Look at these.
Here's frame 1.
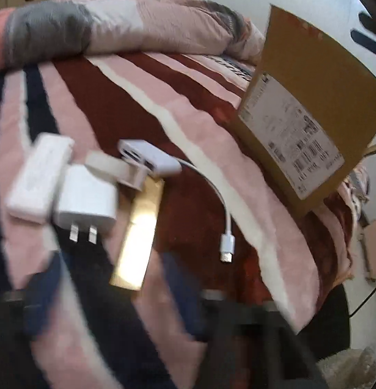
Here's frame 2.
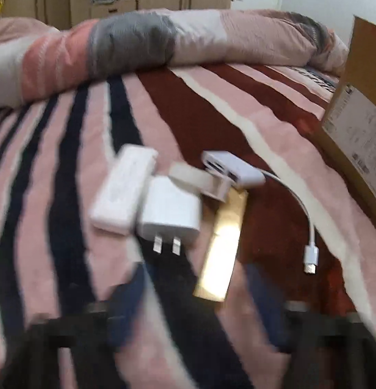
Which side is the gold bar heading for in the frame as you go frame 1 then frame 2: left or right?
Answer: right
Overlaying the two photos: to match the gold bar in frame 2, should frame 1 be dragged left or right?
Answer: right
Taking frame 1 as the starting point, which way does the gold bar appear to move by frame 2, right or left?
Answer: right
